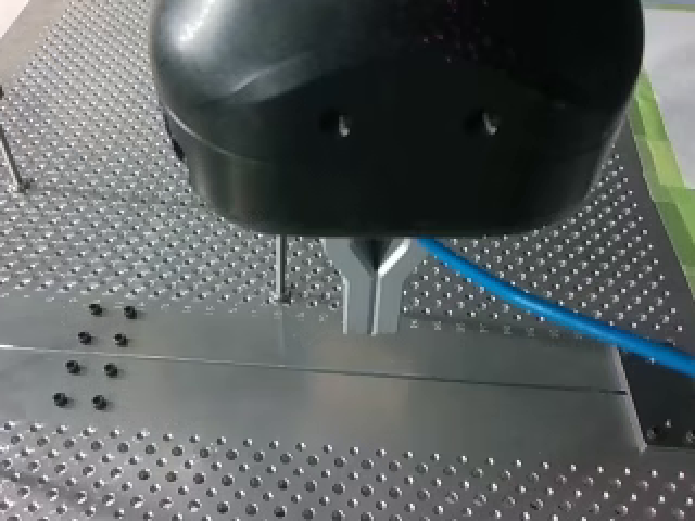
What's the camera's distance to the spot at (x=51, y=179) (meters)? Approx. 0.679m
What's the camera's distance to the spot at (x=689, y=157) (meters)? Approx. 0.771m
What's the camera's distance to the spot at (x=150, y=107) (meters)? Approx. 0.778m
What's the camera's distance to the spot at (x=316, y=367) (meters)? Approx. 0.538m
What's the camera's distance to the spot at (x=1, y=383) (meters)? Approx. 0.508m
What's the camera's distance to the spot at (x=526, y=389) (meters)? Approx. 0.537m
